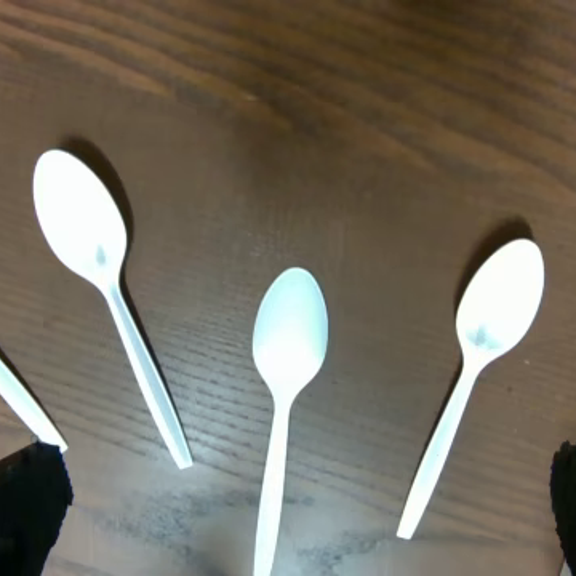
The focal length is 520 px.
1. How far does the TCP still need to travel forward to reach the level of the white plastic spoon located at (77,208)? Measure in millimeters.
~164 mm.
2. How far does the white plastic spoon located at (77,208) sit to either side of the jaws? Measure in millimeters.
105 mm left.
